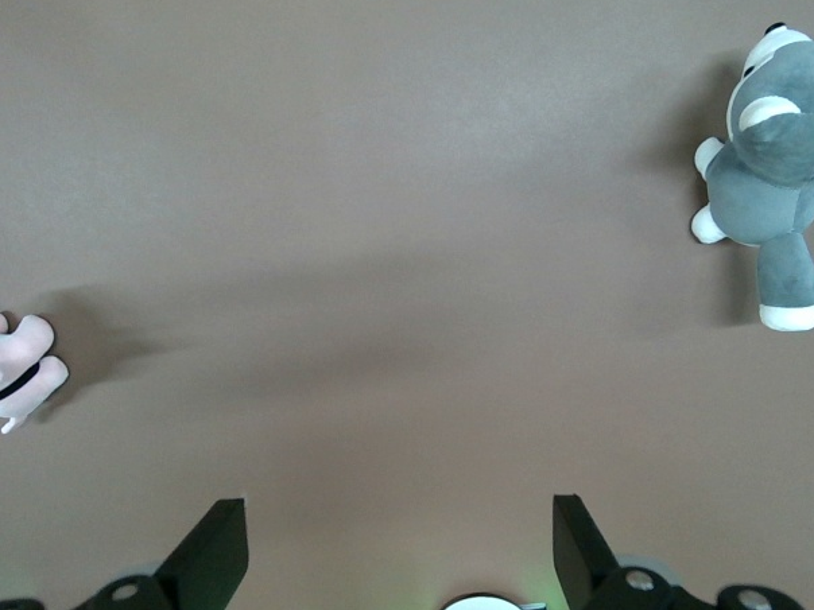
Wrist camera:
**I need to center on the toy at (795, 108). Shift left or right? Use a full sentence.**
Relative to the gripper, the toy at (795, 108) is on the right.

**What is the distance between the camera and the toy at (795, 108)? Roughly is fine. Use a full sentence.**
The distance between the camera and the toy at (795, 108) comes out to 0.41 metres.

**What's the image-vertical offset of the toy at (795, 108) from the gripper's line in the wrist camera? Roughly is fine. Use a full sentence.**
The tool-frame vertical offset from the gripper line to the toy at (795, 108) comes out to 0.19 metres up.

